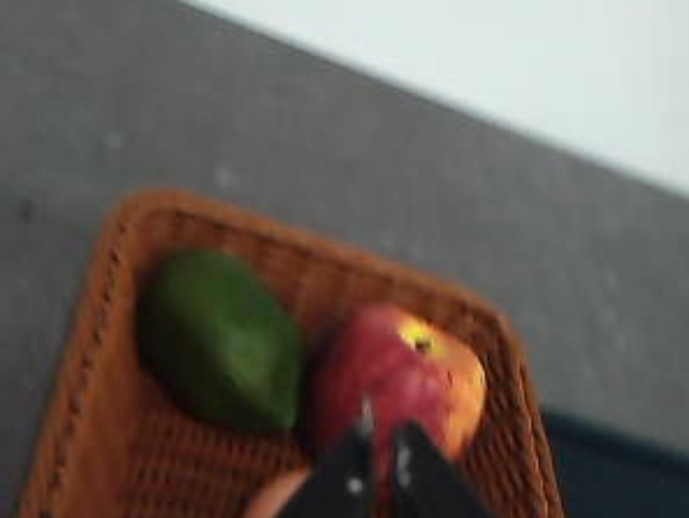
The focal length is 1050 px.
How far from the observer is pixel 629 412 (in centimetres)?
59.5

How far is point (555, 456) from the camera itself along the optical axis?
21.01 inches

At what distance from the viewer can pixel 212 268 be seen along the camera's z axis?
1.416 ft

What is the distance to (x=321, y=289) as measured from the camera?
0.480 m

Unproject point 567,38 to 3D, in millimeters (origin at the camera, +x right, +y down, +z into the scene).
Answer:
(166, -164, 771)

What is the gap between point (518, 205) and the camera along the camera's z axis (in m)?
0.725

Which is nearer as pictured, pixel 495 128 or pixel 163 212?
pixel 163 212

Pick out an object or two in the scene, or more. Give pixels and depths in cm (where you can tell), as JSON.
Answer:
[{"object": "basket", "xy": [96, 486], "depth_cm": 36.3}, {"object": "green fruit", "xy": [216, 335], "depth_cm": 41.6}, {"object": "small brownish-orange egg", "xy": [272, 514]}]

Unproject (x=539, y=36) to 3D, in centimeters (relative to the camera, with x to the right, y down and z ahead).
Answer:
(14.5, -16.5, 76.9)

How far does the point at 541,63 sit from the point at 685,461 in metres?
0.336

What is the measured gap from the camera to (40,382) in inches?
17.24

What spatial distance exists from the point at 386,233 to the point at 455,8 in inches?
8.56

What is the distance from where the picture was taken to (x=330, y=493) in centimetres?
10.7

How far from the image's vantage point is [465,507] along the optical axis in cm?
10.3

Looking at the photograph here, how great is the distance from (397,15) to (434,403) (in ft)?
1.364

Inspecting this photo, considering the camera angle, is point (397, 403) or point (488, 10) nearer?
point (397, 403)

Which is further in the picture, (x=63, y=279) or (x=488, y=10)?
(x=488, y=10)
